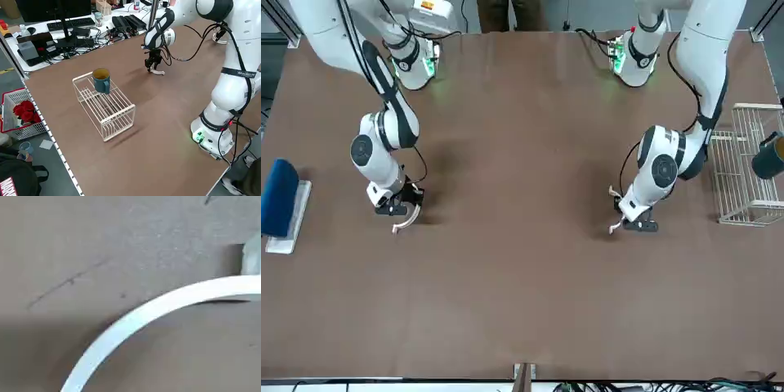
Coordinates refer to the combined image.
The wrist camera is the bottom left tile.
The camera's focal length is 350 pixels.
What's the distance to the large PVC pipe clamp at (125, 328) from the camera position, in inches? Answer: 5 inches
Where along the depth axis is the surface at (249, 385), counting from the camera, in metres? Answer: 0.16 metres
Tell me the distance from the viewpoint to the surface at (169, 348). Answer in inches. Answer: 6 inches
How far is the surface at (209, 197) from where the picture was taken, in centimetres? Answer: 16 centimetres
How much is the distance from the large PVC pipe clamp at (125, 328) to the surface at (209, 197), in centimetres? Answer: 6 centimetres
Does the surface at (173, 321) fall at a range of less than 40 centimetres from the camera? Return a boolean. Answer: true
